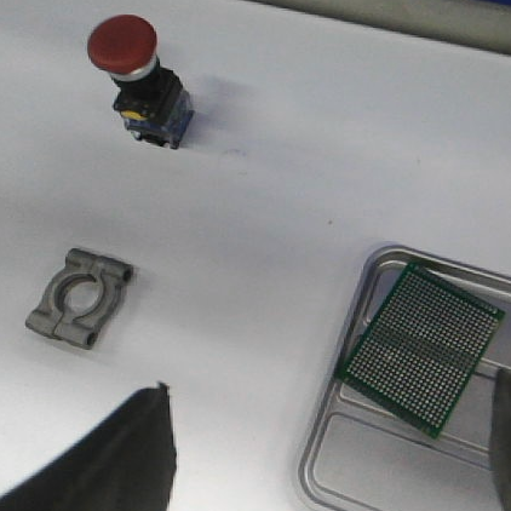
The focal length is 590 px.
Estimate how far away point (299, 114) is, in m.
0.392
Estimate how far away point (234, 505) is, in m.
0.296
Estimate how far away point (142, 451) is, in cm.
9.7
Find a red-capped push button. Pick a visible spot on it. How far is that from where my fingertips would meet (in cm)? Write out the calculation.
Where the fingertips would meet: at (336, 425), depth: about 11.7 cm
Red-capped push button: at (121, 45), depth: about 32.4 cm
Forward = object depth - fingertip depth = 32.4 - 11.7 = 20.7 cm
Right of the fingertips: about -11.1 cm
Down from the fingertips: about -14.9 cm
Distance = sqrt(forward^2 + right^2 + down^2) = sqrt(20.7^2 + (-11.1)^2 + (-14.9)^2) = 27.8 cm
